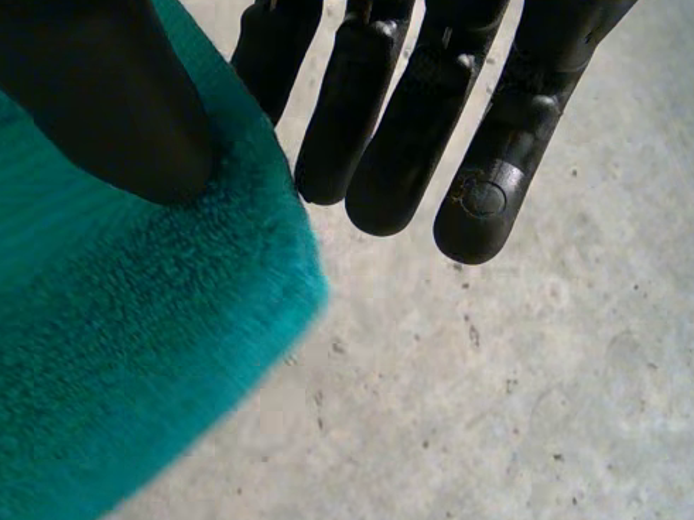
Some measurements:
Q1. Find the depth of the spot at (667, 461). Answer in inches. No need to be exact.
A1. ~28 inches

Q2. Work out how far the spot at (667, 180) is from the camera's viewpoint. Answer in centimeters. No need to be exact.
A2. ~85 centimeters

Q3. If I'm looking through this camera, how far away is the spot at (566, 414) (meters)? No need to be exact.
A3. ~0.68 meters

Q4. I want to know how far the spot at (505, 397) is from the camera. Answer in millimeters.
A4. ~647 millimeters

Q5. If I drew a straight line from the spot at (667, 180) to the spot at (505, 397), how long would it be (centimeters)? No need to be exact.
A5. ~45 centimeters

